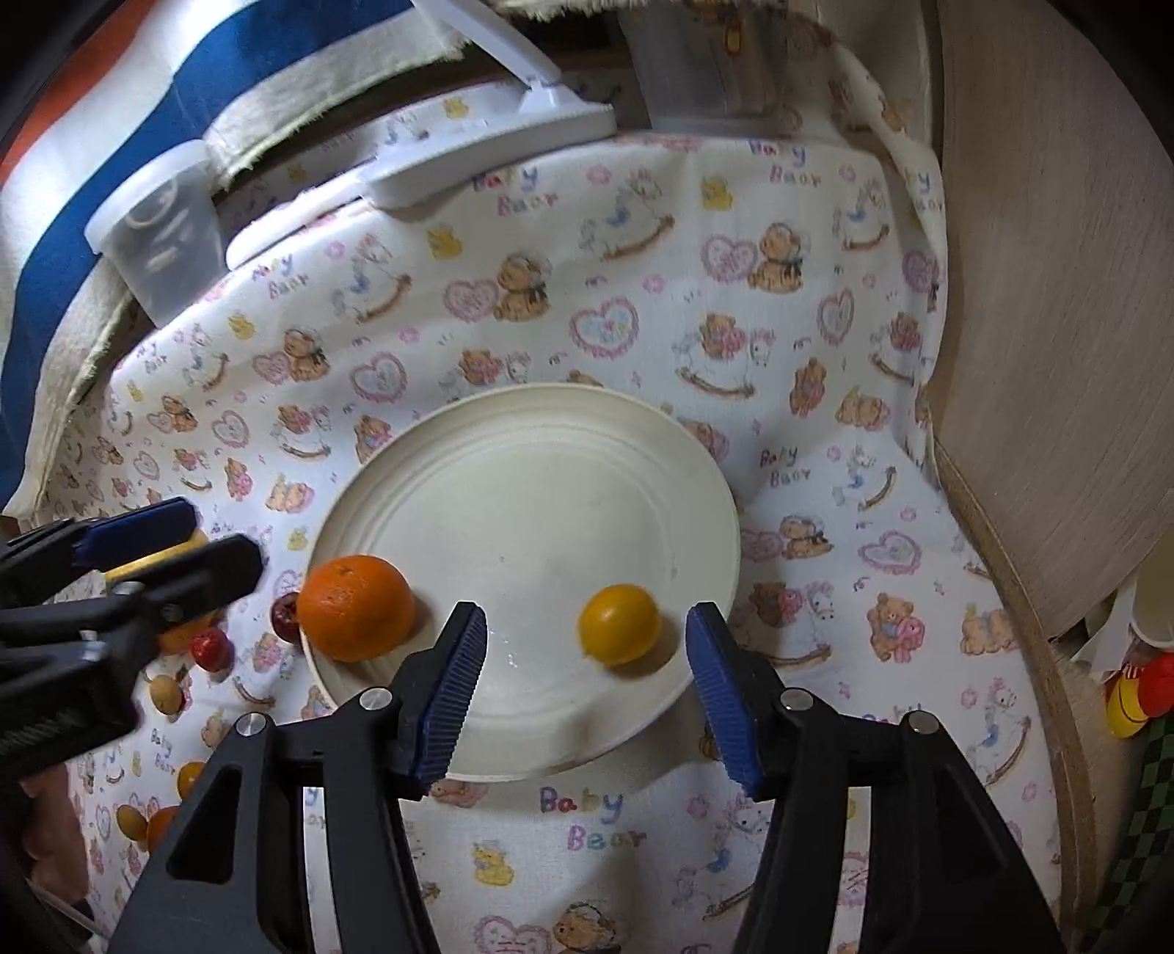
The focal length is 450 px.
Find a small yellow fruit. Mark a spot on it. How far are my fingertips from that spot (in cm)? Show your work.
Where the fingertips would meet: at (590, 618), depth: about 12.9 cm
Small yellow fruit: at (621, 617), depth: about 13.7 cm
Ahead = object depth - fingertip depth = 13.7 - 12.9 = 0.8 cm
Right of the fingertips: about 1.0 cm
Down from the fingertips: about 0.2 cm
Total distance = sqrt(ahead^2 + right^2 + down^2) = sqrt(0.8^2 + 1.0^2 + 0.2^2) = 1.3 cm
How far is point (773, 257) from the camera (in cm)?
18.7
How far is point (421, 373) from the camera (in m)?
0.235
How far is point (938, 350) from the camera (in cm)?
17.9
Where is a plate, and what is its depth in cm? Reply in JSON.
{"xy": [519, 501], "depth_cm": 21.6}
